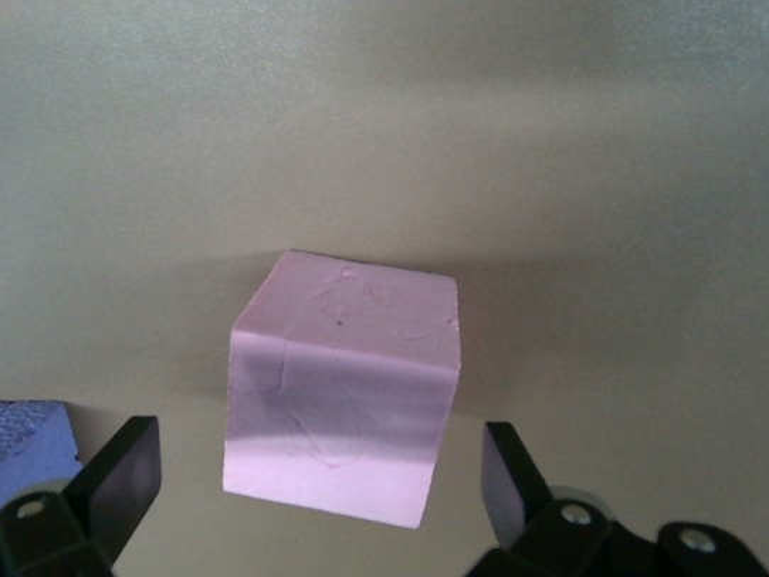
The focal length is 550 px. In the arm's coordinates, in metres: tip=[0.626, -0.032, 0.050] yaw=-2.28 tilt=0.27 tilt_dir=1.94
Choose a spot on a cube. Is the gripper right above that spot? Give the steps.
Cube: pixel (342, 386)
Where the gripper would land: (321, 450)
Offset right in the picture ≈ 0.008 m
Offset up in the picture ≈ 0.025 m
Picture right, in the arm's axes = (cos(yaw), sin(yaw)) = (cos(-2.28), sin(-2.28)) = (-0.651, -0.759)
Picture up, in the arm's axes = (-sin(yaw), cos(yaw)) = (0.759, -0.651)
Move = offset right · picture right + offset up · picture up = 0.008 · (-0.651, -0.759) + 0.025 · (0.759, -0.651) = (0.014, -0.022) m
New position = tip + move = (0.626, -0.032) + (0.014, -0.022) = (0.640, -0.054) m
Length of the move = √(0.014² + (-0.022)²) = 0.026 m
Lined up (within 0.02 m)? 0.026 ≥ 0.02, so no
